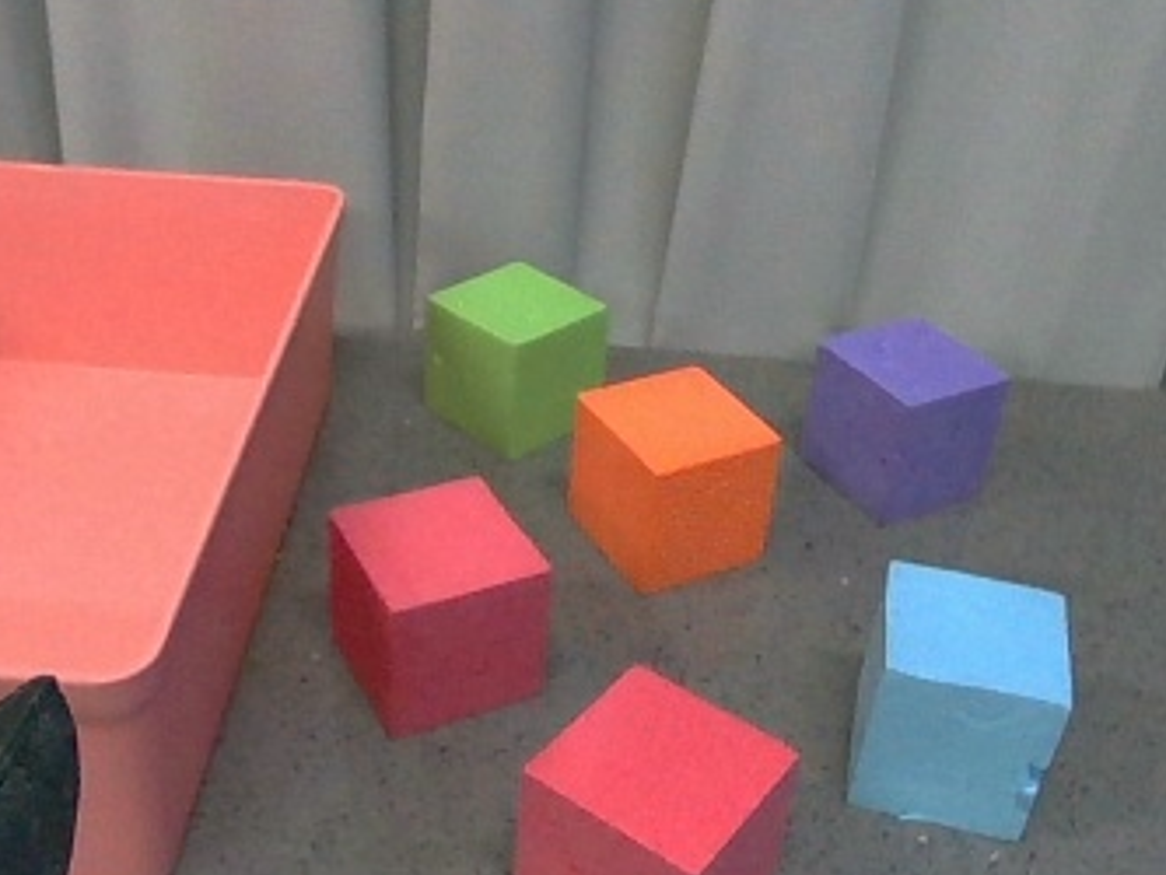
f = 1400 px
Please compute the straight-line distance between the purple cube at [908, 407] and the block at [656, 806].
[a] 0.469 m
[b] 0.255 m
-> b
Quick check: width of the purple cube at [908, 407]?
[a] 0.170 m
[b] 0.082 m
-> b
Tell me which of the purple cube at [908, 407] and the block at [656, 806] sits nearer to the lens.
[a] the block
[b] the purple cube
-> a
